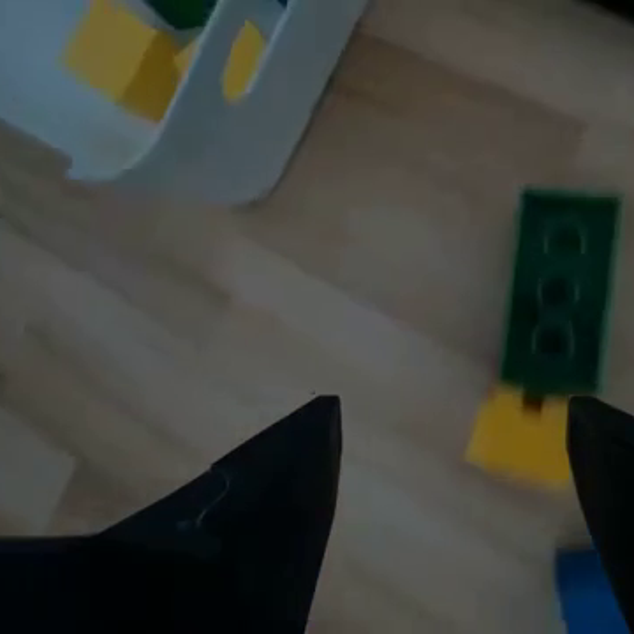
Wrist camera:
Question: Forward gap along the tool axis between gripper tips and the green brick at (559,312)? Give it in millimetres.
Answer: Approximately 75 mm

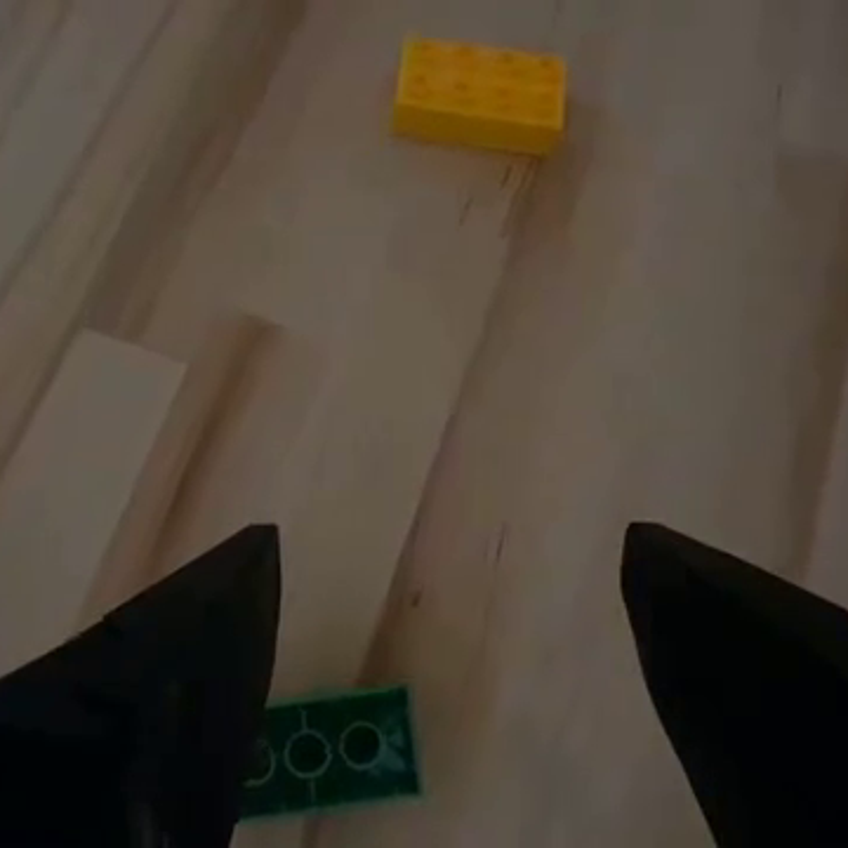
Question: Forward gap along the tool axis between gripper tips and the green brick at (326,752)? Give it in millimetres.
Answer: Approximately 79 mm

